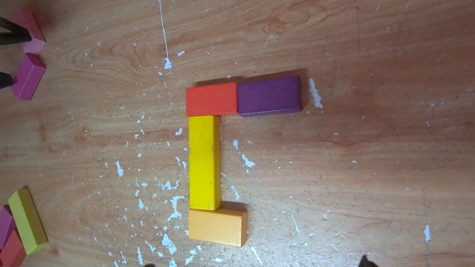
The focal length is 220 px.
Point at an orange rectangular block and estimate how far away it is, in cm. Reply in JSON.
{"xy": [217, 227], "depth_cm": 21.9}
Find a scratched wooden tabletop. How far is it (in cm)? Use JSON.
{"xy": [426, 162], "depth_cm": 17.4}
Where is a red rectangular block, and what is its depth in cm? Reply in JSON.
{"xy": [212, 99], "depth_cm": 22.2}
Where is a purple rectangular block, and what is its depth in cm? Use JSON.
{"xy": [268, 95], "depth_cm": 20.3}
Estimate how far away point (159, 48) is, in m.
0.262
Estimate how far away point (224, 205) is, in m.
0.233
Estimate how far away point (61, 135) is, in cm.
31.9
